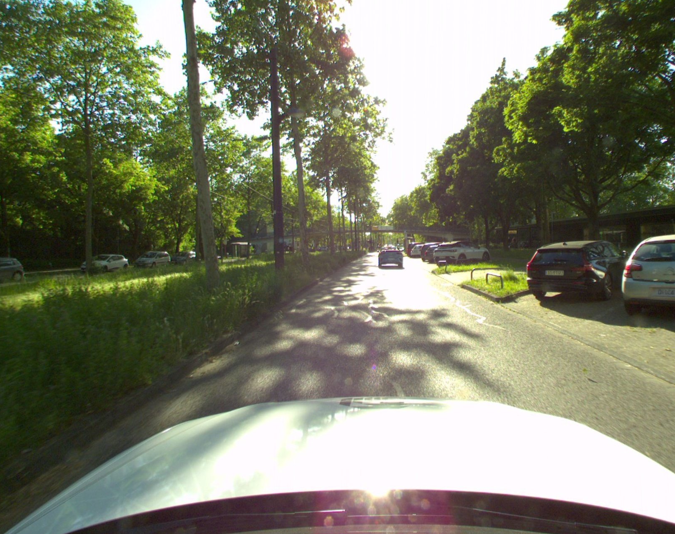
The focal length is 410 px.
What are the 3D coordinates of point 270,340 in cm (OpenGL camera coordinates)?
(-106, -117, -681)

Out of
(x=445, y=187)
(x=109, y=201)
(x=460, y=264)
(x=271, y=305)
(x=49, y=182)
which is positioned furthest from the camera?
(x=445, y=187)

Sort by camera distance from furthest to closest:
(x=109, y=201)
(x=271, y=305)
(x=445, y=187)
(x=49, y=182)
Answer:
1. (x=445, y=187)
2. (x=109, y=201)
3. (x=49, y=182)
4. (x=271, y=305)

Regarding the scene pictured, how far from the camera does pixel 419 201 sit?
62.2 metres

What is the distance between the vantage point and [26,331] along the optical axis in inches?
200

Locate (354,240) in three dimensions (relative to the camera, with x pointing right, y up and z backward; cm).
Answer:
(258, 389, -5862)

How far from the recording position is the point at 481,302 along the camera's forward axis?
10447 mm

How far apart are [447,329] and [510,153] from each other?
68.5ft

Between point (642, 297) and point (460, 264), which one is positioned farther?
point (460, 264)

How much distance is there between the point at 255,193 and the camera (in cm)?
5072

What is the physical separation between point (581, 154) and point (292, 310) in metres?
18.2

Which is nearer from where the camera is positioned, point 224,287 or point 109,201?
point 224,287

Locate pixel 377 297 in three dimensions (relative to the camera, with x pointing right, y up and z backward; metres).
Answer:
(1.21, -0.87, -12.03)

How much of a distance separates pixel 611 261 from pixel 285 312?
26.6ft

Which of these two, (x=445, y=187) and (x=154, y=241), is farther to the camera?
(x=154, y=241)

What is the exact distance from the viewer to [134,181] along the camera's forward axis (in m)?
35.0

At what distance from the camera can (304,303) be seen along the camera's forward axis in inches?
434

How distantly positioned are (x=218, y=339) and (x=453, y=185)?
2876 cm

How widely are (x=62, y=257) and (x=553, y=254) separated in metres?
52.5

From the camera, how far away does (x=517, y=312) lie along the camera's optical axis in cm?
889

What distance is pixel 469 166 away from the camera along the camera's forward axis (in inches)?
1274

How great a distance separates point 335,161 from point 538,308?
30181mm

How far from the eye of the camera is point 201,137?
27.5ft
